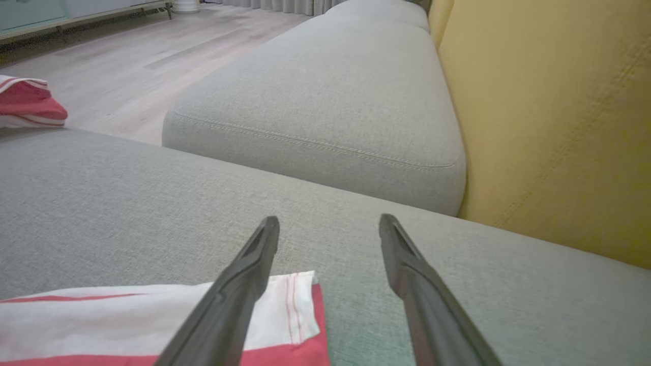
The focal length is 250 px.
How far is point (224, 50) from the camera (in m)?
1.769
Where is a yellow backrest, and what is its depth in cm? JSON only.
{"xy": [545, 60], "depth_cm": 30.0}
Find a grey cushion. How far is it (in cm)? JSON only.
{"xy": [326, 112], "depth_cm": 42.2}
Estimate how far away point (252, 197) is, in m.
0.245
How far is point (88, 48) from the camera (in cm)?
165.9
